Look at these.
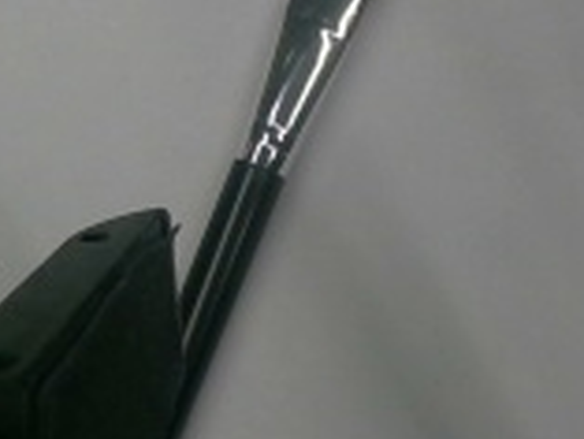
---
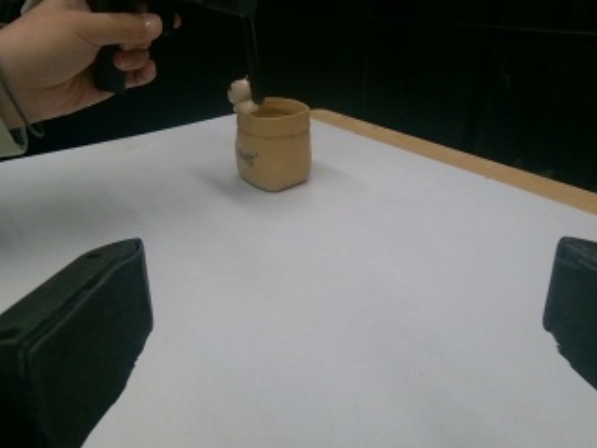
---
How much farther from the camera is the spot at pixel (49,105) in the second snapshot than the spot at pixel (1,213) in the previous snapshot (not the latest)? 136 millimeters
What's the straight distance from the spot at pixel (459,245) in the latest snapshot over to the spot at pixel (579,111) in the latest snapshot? 1791 millimeters
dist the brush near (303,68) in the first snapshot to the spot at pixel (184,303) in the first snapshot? 59 millimeters
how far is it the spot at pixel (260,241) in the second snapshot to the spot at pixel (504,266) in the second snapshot 193 millimeters
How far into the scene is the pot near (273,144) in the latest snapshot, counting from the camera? 391 millimeters
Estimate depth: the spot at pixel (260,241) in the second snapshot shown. 339 millimeters
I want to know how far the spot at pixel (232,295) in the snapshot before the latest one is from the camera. 183 millimeters
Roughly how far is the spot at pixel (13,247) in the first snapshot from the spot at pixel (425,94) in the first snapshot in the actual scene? 98 millimeters
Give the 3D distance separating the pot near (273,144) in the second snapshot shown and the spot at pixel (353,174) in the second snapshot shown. 108 millimeters
